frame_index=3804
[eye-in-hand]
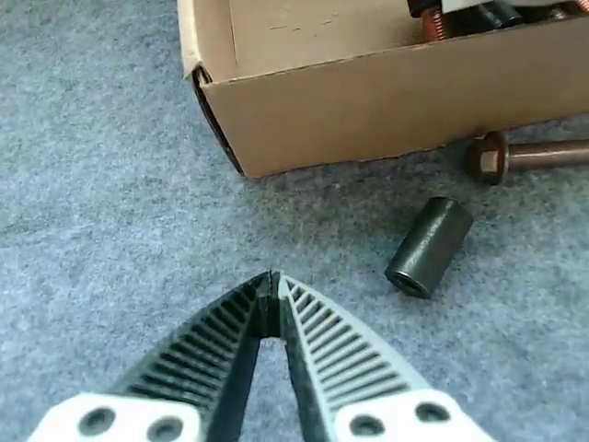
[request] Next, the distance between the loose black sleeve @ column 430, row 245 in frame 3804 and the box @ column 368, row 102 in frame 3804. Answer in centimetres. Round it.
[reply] 5
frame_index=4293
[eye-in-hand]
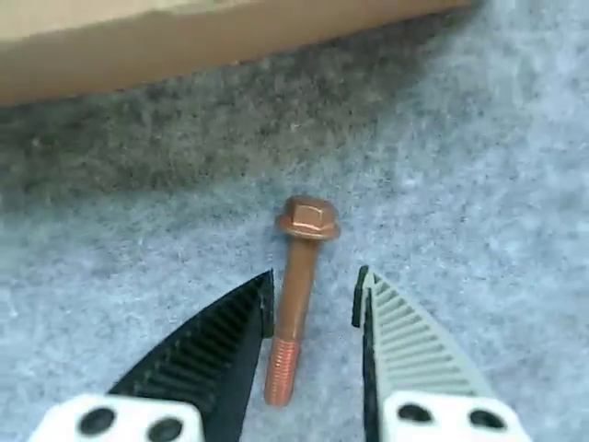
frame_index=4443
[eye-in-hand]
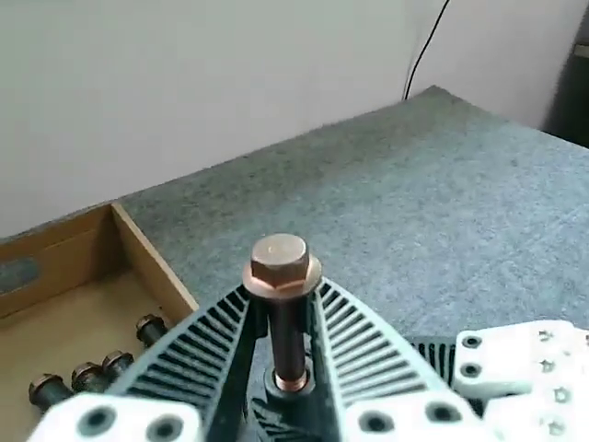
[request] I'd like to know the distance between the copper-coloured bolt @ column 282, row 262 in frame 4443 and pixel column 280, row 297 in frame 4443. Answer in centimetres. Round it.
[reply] 1
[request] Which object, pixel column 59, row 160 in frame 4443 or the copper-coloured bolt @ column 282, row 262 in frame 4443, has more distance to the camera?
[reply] pixel column 59, row 160 in frame 4443
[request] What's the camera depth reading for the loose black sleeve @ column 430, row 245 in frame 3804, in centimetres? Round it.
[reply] 14
